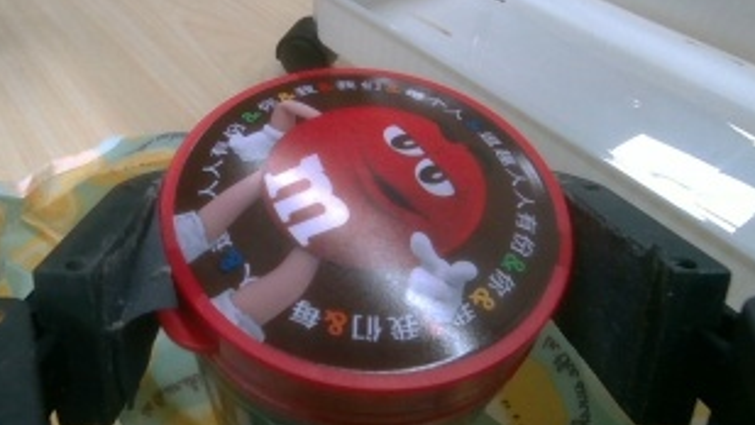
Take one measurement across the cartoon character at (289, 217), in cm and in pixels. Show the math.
True size: about 4.6 cm
Edges: (176, 228), (483, 200)
Apparent size = sqrt((483 - 176)^2 + (228 - 200)^2) = 308 px
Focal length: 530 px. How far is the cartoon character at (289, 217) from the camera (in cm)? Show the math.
Distance from the camera = focal length * true size / apparent size = 530 * 4.6 / 308 = 7.9 cm
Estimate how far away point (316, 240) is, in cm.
7.5
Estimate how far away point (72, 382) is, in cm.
6.8
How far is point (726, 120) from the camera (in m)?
0.278
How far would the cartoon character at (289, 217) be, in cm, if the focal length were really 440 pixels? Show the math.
Distance from the camera = focal length * true size / apparent size = 440 * 4.6 / 308 = 6.6 cm
